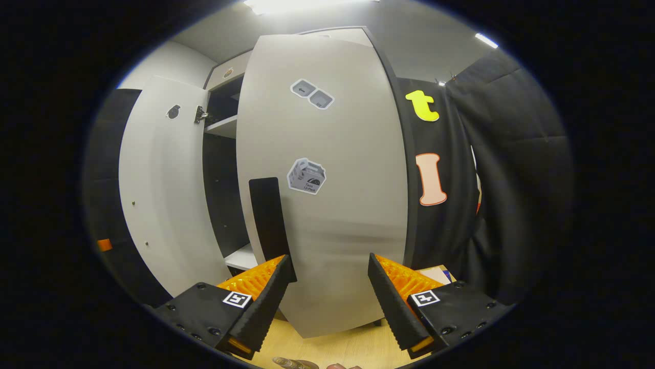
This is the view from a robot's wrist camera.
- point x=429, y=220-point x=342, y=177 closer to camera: Point x=342, y=177
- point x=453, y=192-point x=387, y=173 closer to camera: Point x=387, y=173
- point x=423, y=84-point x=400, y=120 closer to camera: Point x=400, y=120
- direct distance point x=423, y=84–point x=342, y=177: 46.3 inches
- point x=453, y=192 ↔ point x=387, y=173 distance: 30.3 inches
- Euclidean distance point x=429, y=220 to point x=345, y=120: 31.3 inches
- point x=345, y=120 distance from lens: 10.2 inches
